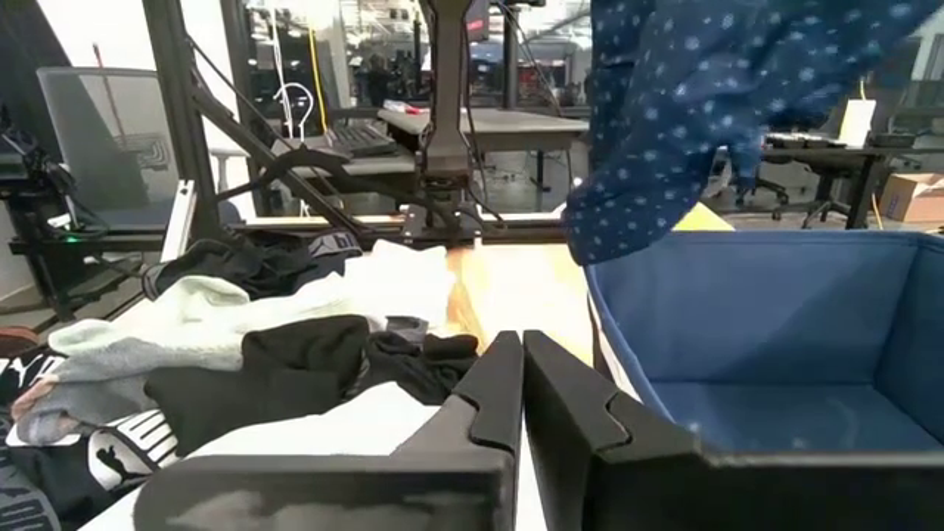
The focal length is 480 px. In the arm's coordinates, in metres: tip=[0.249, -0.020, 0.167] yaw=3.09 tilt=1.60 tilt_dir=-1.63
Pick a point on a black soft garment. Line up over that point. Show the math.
Black soft garment: at (428, 368)
Going straight down, the gripper lands: below the picture
Offset right in the picture ~ -0.052 m
Offset up in the picture ~ 0.230 m
Picture right, in the arm's axes = (cos(yaw), sin(yaw)) = (cos(3.09), sin(3.09)) = (-0.999, 0.052)
Picture up, in the arm's axes = (-sin(yaw), cos(yaw)) = (-0.052, -0.999)
Move = offset right * picture right + offset up * picture up = -0.052 * (-0.999, 0.052) + 0.230 * (-0.052, -0.999) = (0.040, -0.232) m
New position = tip + move = (0.249, -0.020) + (0.040, -0.232) = (0.289, -0.252) m
Length of the move = sqrt(0.040**2 + (-0.232)**2) = 0.235 m
Lined up to begin with (within 0.02 m)? 0.235 >= 0.02, so no
